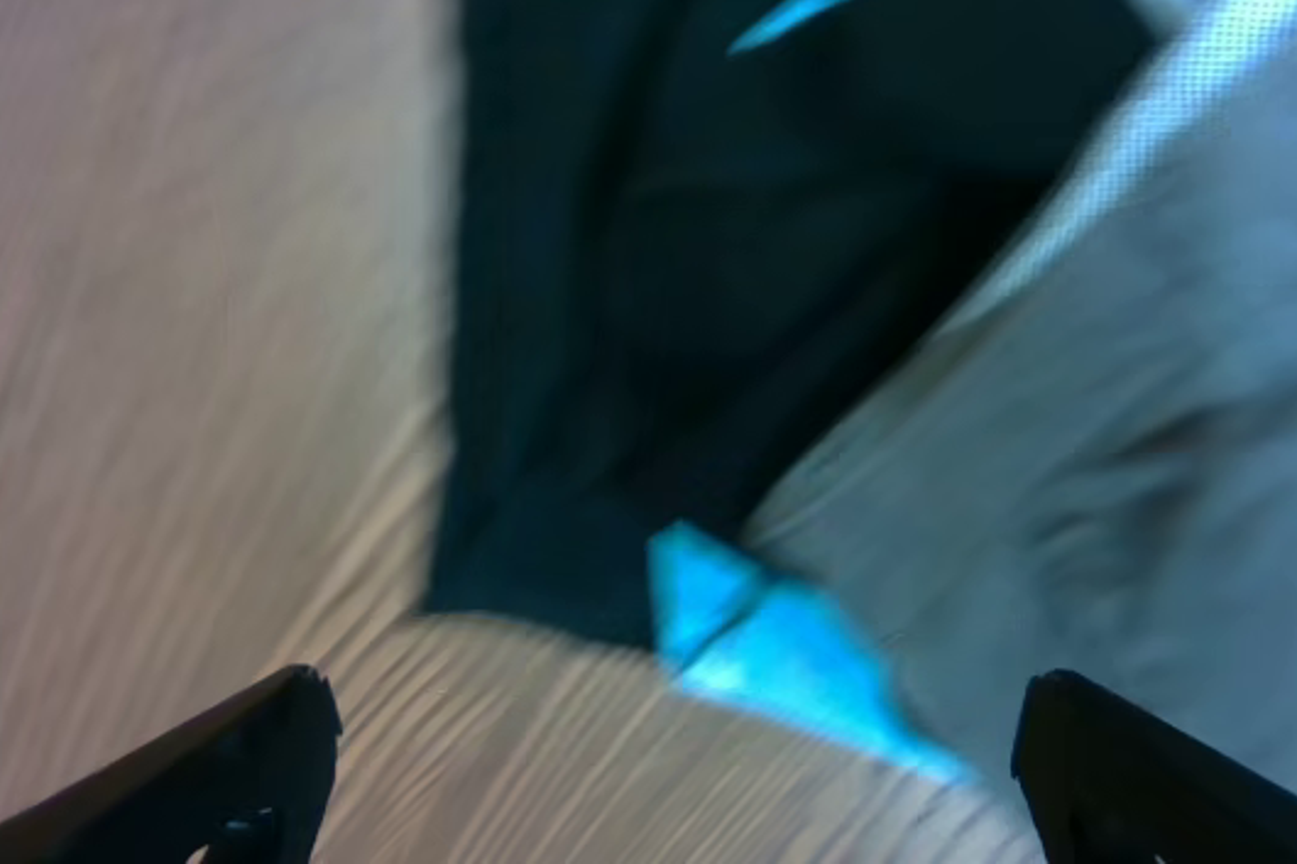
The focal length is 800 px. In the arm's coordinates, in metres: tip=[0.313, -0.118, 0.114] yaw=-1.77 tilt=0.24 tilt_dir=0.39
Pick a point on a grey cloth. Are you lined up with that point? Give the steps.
Grey cloth: pixel (1136, 495)
Spot straight below the gripper: (734, 476)
Gap right in the image: about 0.087 m
Gap up in the image: about 0.002 m
Image right, in the arm's axes = (cos(yaw), sin(yaw)) = (cos(-1.77), sin(-1.77)) = (-0.198, -0.980)
Image up, in the arm's axes = (-sin(yaw), cos(yaw)) = (0.980, -0.198)
Move = gap right * image right + gap up * image up = 0.087 * (-0.198, -0.980) + 0.002 * (0.980, -0.198) = (-0.015, -0.086) m
Target = tip + move = (0.313, -0.118) + (-0.015, -0.086) = (0.298, -0.204) m
Length of the move = sqrt((-0.015)^2 + (-0.086)^2) = 0.087 m
Lined up (within 0.02 m)? 0.087 >= 0.02, so no
